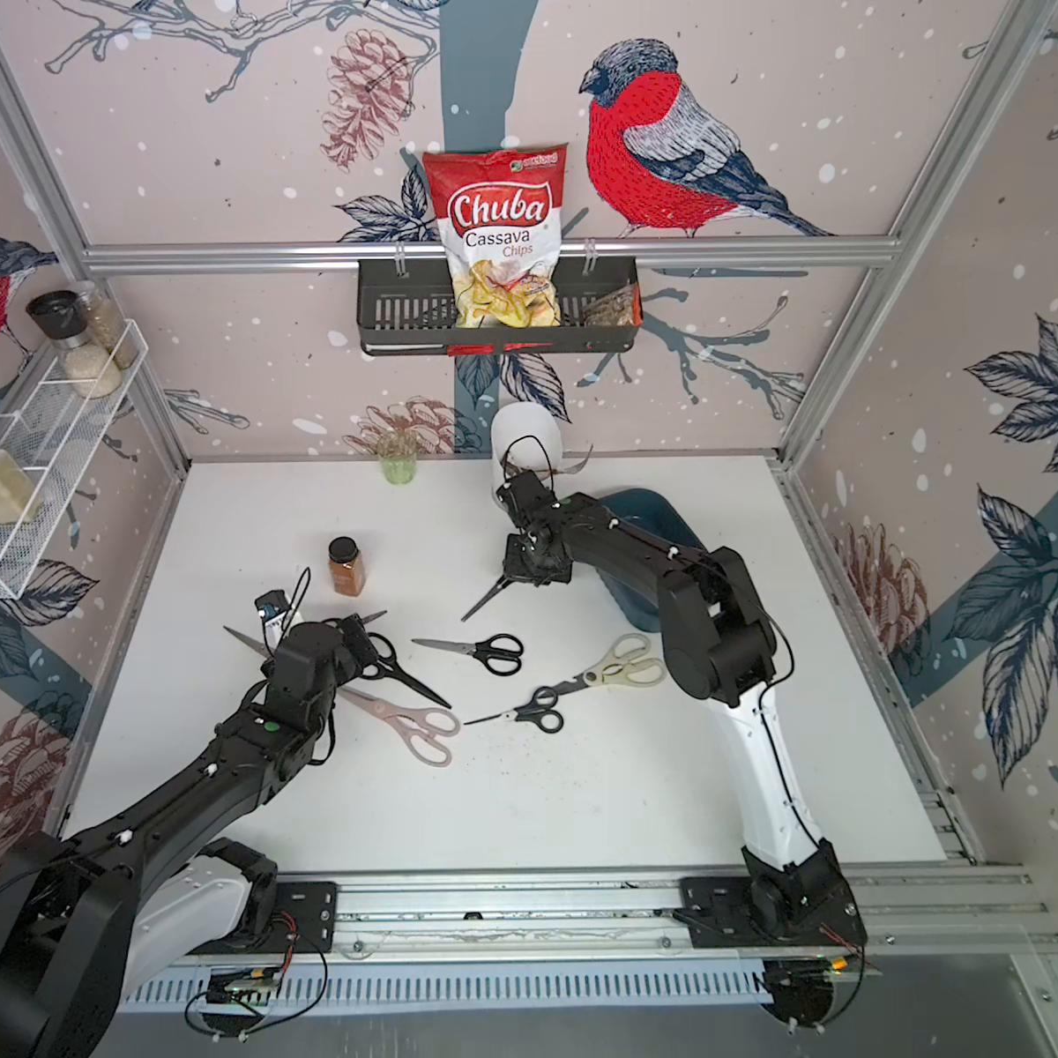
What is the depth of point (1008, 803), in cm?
80.4
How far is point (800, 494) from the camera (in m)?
1.23
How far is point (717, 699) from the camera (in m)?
0.62
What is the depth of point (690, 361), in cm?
115.0
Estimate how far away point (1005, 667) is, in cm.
79.9
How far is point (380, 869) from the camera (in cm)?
80.2
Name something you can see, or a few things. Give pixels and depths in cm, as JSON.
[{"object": "pink kitchen scissors", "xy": [421, 730], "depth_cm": 89.4}, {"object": "circuit board with wires", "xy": [294, 984], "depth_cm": 71.1}, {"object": "green glass cup", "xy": [399, 462], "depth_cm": 112.9}, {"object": "black-lid spice jar on shelf", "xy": [90, 371], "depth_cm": 84.1}, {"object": "glass jar behind on shelf", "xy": [122, 345], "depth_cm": 88.2}]
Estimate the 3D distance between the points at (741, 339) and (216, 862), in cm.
109.7
